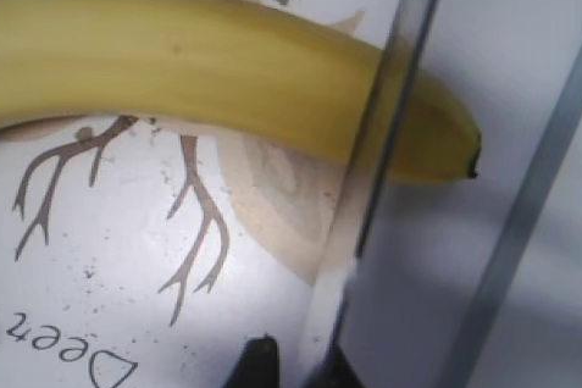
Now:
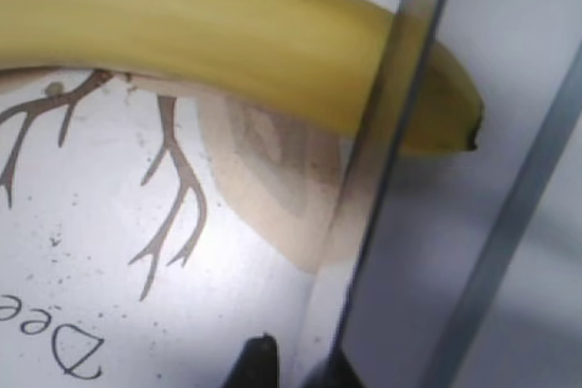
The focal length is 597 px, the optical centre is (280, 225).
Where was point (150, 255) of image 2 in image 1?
[178, 283]
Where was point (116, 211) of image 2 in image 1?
[145, 244]
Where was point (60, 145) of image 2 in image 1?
[91, 185]
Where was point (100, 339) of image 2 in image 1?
[134, 363]
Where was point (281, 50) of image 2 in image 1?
[294, 95]
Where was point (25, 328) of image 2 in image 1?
[63, 356]
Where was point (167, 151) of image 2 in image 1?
[190, 187]
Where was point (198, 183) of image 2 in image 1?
[220, 215]
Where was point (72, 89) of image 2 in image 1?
[101, 133]
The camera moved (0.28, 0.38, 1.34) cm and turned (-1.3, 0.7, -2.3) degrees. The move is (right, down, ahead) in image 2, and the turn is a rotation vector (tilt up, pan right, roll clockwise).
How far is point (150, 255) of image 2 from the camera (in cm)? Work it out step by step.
Match in image 1: (178, 283)
Lens distortion: small
Corrected for the turn = (178, 283) rotated by (1.3, -0.7, 2.3) degrees = (169, 265)
Parallax in x = 169 - 150 = 19 px
Pixels from centre = 169 - 280 = -111 px
Depth = (focal length × move right - pixels from centre × move ahead) / parallax = (597 × 0.28 - (-111) × 1.34) / 19 = (167.16 - (-148.74)) / 19 = 315.9 / 19 = 16.6 cm
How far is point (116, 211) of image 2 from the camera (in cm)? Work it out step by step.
Match in image 1: (145, 244)
Lens distortion: small
Corrected for the turn = (145, 244) rotated by (1.3, -0.7, 2.3) degrees = (137, 225)
Parallax in x = 137 - 116 = 21 px
Pixels from centre = 137 - 280 = -143 px
Depth = (focal length × move right - pixels from centre × move ahead) / parallax = (597 × 0.28 - (-143) × 1.34) / 21 = (167.16 - (-191.62)) / 21 = 358.78 / 21 = 17.1 cm
